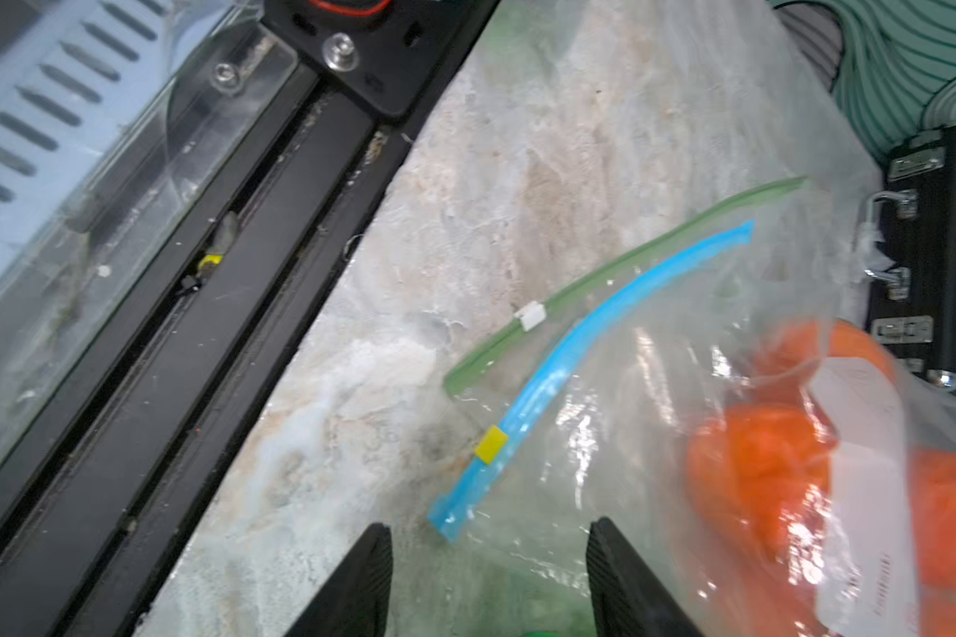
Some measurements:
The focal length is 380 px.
In the direction the fingers point, how far is the green zip strip ahead of the jaws in centimeters? Format: JSON

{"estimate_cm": 10.8}

How big is the sideways gap from the hand to the green zip strip, and which way in centimeters? Format: JSON Positive means right.

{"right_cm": -1.2}

